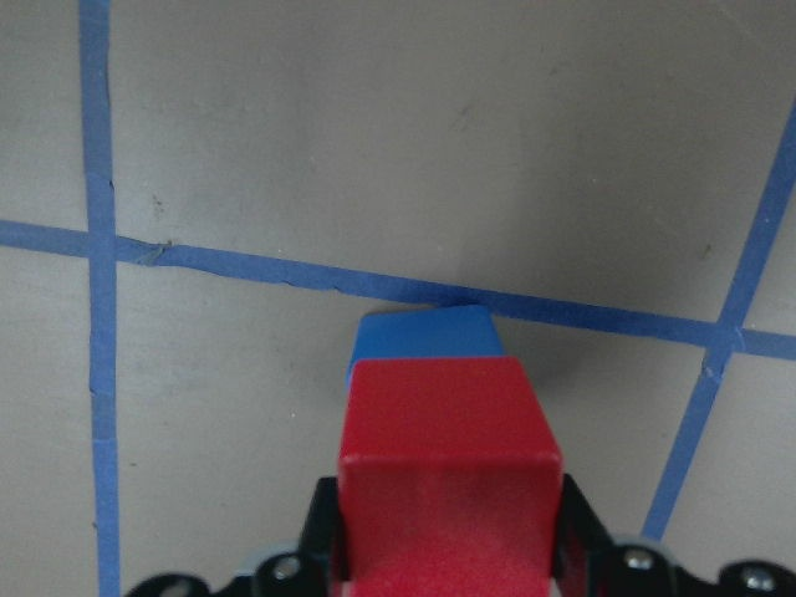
**the red block located at [452, 457] less than 9 cm from the end effector fingertips
True or false?**
True.

